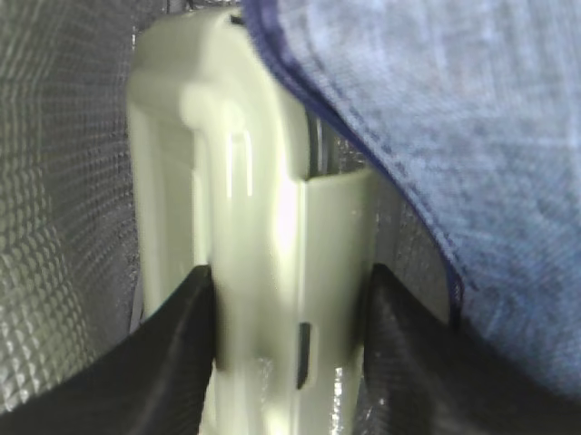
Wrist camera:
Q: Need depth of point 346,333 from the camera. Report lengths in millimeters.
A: 106 mm
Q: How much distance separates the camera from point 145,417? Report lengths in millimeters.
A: 62 mm
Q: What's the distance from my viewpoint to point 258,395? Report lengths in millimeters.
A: 111 mm
